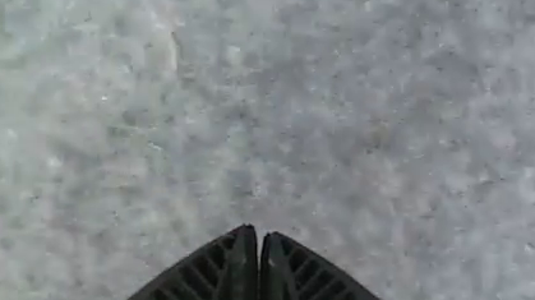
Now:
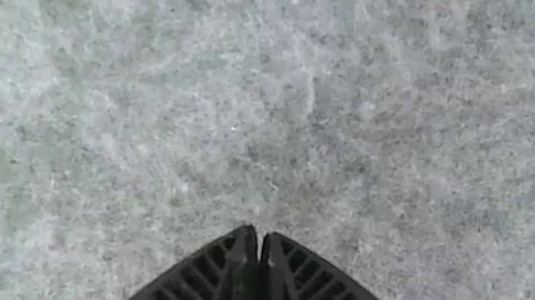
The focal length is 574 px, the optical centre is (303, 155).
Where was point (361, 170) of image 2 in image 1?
[241, 115]
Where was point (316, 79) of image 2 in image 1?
[176, 33]
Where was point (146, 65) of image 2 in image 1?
[2, 51]
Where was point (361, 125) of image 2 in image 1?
[232, 71]
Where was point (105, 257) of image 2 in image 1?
[3, 246]
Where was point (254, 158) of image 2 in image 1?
[131, 124]
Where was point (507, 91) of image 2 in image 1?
[374, 9]
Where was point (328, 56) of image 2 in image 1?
[184, 8]
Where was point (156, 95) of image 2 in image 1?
[18, 78]
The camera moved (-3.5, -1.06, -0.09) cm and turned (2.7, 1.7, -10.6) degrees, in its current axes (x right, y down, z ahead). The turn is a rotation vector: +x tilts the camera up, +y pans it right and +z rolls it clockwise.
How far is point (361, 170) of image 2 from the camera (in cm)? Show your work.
Same point in image 1: (241, 115)
Lens distortion: small
Without the rotation = (241, 115) rotated by (-2.7, -1.7, 10.6) degrees = (230, 130)
Disparity in x = 230 - 361 = -131 px
Pixels from centre = 230 - 303 = -73 px
Depth = (focal length * move right - pixels from centre * move ahead) / disparity = (574 * (-3.5) - (-73) * (-0.09)) / (-131) = (-2009 - 6.57) / (-131) = -2015.57 / (-131) = 15.4 cm
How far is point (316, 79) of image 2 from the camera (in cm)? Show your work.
Same point in image 1: (176, 33)
Lens distortion: small
Without the rotation = (176, 33) rotated by (-2.7, -1.7, 10.6) degrees = (182, 37)
Disparity in x = 182 - 316 = -134 px
Pixels from centre = 182 - 303 = -121 px
Depth = (focal length * move right - pixels from centre * move ahead) / disparity = (574 * (-3.5) - (-121) * (-0.09)) / (-134) = (-2009 - 10.89) / (-134) = -2019.89 / (-134) = 15.1 cm
